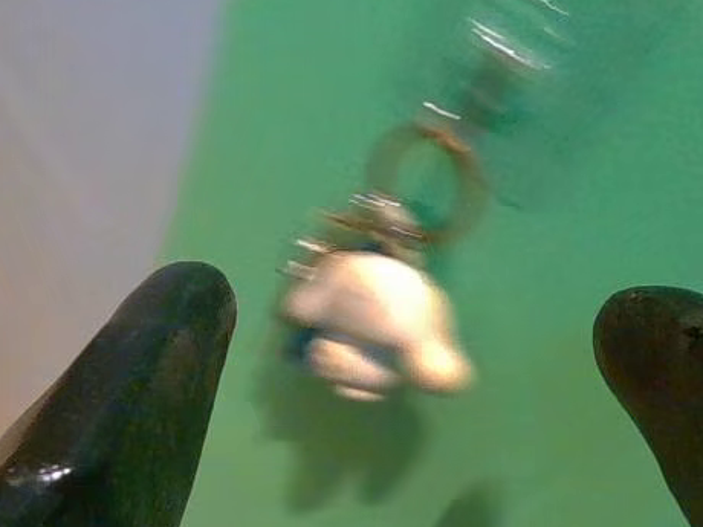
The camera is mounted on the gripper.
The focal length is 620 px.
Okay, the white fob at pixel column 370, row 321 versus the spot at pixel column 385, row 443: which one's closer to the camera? the white fob at pixel column 370, row 321
